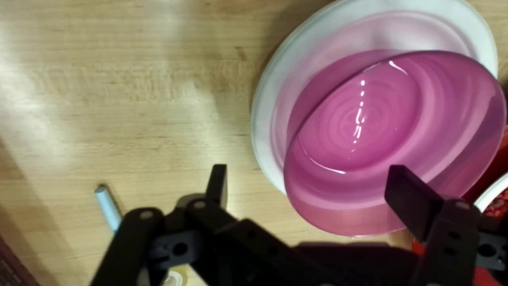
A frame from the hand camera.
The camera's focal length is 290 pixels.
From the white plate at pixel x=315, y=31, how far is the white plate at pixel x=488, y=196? 0.202 m
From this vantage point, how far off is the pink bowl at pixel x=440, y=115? 0.185 m
